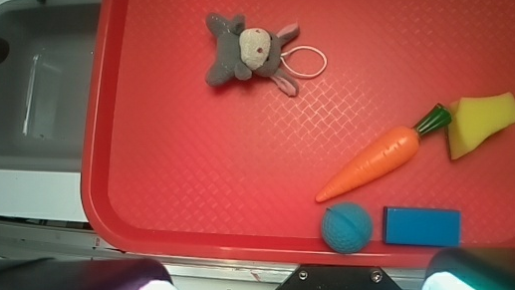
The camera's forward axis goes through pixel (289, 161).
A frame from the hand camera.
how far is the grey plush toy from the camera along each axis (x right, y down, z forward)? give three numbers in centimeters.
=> (-3.4, -8.8, 26.8)
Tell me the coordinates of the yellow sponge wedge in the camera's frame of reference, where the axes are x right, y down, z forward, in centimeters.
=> (15.4, -3.4, 25.7)
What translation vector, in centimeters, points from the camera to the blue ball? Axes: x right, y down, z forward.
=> (4.4, 5.0, 24.9)
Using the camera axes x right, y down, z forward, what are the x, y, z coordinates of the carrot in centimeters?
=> (7.0, -0.1, 27.4)
